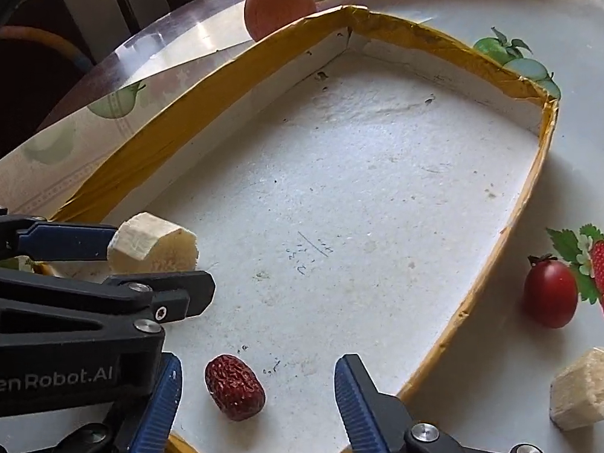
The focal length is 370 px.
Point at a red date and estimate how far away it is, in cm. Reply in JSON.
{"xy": [234, 386], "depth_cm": 14.5}
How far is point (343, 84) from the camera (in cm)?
25.4
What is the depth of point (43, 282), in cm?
8.7
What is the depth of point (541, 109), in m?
0.182
